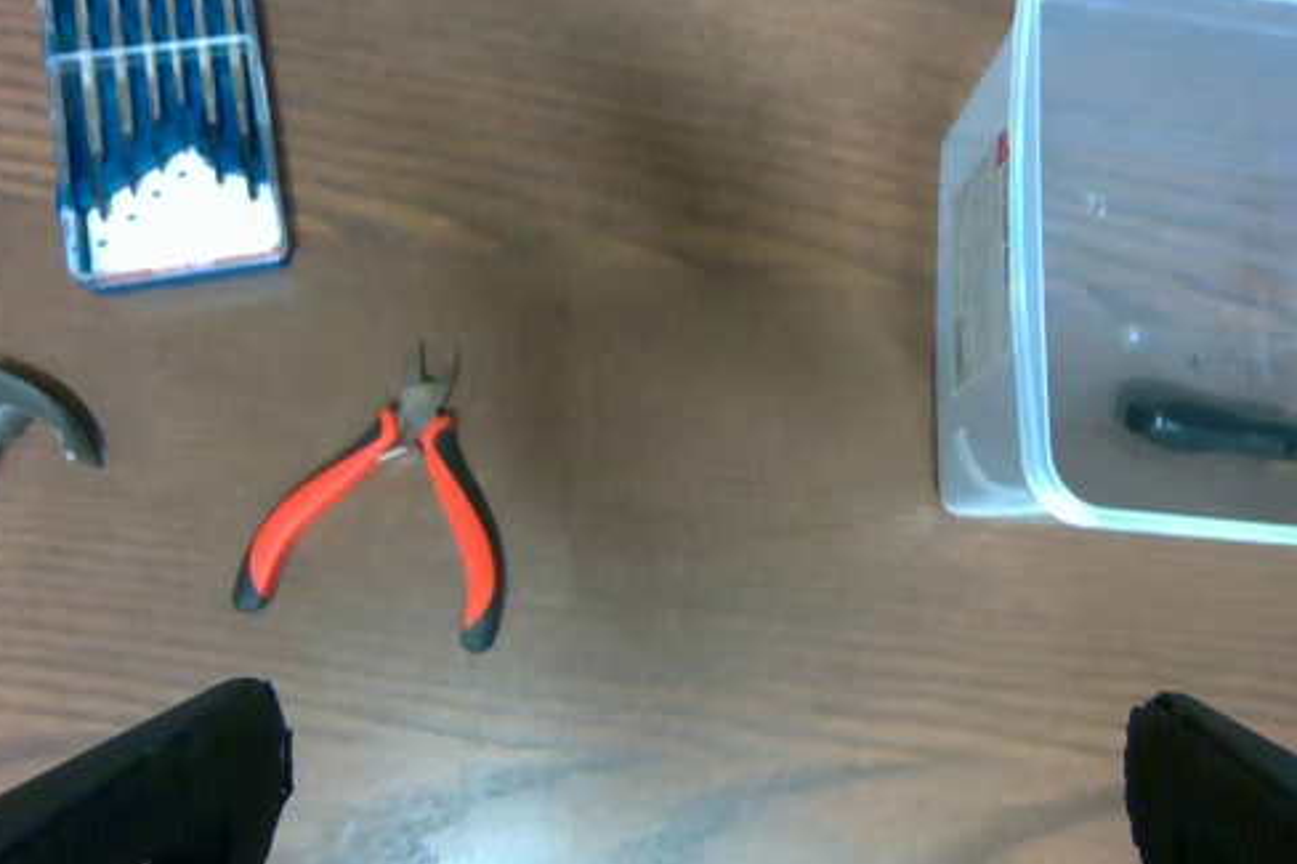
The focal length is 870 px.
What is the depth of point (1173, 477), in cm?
34.7
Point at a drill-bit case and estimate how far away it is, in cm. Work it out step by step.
Location: (168, 203)
Edges: (54, 123), (268, 94)
Size in pixels = sqrt((268 - 54)**2 + (123 - 94)**2) = 216 px
Actual size ~ 7.4 cm
Distance from the camera = focal length * actual size / size in pixels = 870 * 7.4 / 216 = 29.8 cm
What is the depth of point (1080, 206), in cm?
36.3
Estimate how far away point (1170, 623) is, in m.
0.34
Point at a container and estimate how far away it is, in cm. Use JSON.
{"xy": [1250, 150], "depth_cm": 36.1}
